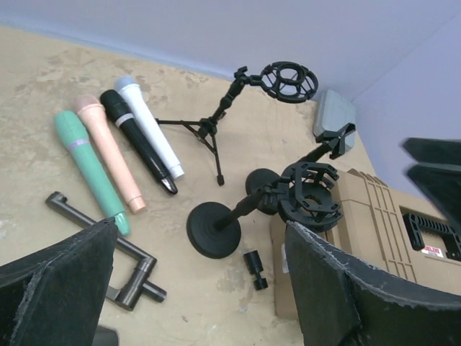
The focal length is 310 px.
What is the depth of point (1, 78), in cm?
54.2
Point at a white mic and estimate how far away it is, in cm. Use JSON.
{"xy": [127, 88], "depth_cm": 60.5}
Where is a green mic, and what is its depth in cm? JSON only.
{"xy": [72, 132], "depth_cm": 51.4}
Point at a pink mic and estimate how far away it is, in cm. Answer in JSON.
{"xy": [91, 111], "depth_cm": 54.5}
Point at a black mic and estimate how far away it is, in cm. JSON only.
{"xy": [120, 117], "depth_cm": 57.6}
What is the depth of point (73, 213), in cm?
47.0
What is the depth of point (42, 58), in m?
0.600
